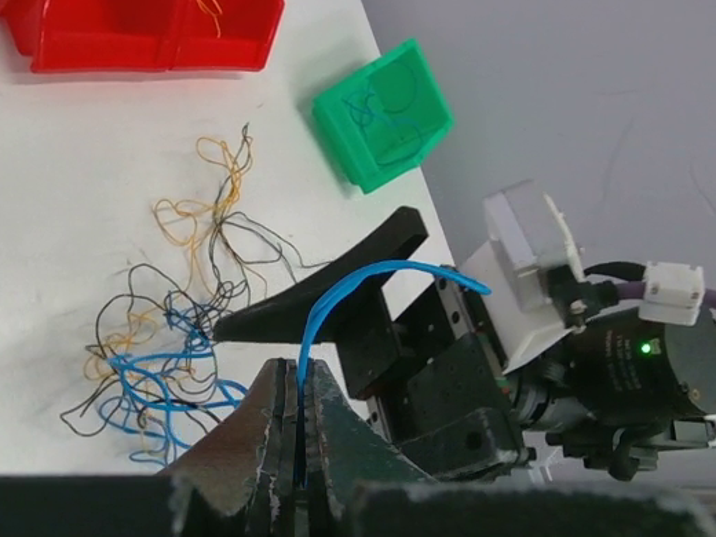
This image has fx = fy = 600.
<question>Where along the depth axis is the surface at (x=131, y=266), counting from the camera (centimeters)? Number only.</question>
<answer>45.4</answer>
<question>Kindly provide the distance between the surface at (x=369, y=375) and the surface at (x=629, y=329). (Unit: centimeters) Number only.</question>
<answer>13.0</answer>
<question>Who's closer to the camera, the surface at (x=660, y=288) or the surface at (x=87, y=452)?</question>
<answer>surface at (x=660, y=288)</answer>
